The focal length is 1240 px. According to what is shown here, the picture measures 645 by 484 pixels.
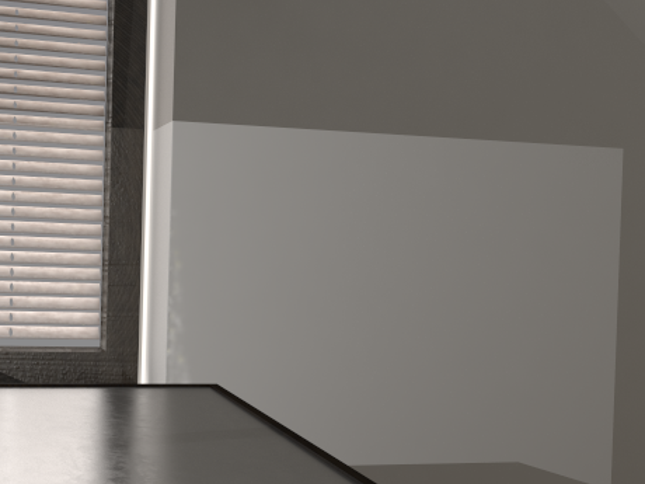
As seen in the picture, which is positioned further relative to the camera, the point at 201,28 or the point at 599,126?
the point at 599,126

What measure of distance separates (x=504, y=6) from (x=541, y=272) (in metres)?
0.63

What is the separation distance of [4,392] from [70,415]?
11.4 inches

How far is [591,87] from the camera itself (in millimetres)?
2991

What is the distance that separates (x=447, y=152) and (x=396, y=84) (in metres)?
0.20

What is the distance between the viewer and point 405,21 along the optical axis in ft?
9.39

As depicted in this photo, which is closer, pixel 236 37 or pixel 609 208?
pixel 236 37

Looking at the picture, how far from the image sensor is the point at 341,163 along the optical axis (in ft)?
9.27

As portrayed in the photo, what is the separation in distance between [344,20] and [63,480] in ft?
5.58

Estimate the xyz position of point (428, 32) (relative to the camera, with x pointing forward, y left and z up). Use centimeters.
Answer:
(288, -24, 48)

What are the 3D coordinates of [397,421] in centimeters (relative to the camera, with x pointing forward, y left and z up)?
(287, -17, -42)

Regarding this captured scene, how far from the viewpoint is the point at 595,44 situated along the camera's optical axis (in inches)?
118

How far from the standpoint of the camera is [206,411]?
1896 millimetres

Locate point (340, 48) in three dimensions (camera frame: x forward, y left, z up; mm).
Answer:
(2821, -41, 431)

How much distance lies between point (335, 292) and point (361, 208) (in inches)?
7.9

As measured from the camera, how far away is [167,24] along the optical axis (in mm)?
2828

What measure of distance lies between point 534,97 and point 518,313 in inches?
20.2

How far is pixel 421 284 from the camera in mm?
2880

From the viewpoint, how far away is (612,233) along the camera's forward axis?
3012 millimetres

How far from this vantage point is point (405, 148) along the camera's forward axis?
2.87 meters

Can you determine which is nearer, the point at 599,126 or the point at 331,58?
the point at 331,58
